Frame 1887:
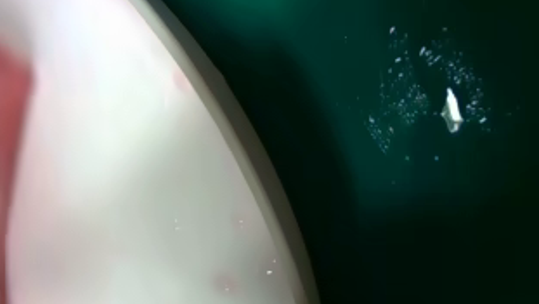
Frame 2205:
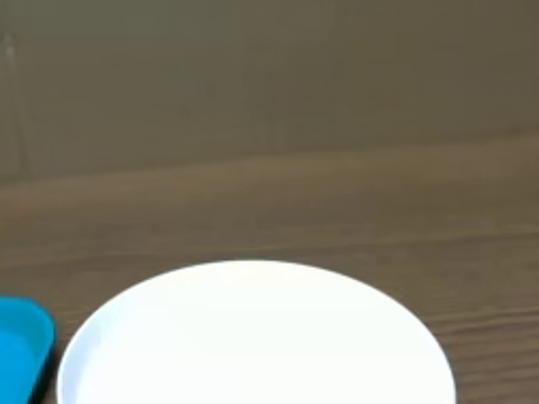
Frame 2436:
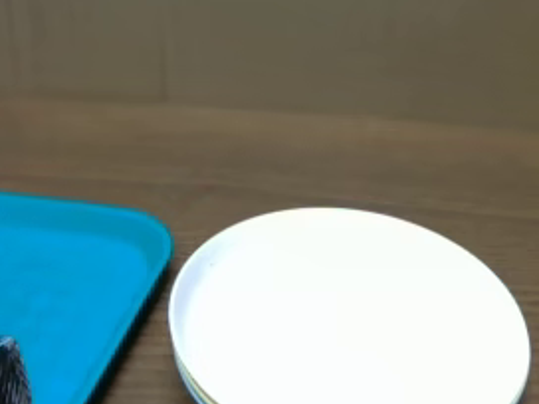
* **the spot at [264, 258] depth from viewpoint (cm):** 39
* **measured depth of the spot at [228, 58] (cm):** 63
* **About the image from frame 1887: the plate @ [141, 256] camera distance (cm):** 11
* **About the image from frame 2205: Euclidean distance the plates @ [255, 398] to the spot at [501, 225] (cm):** 24
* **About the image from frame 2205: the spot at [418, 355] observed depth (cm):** 35
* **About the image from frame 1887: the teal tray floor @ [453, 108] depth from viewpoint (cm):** 8
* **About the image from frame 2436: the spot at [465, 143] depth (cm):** 57
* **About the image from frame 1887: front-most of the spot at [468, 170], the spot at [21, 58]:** spot at [468, 170]
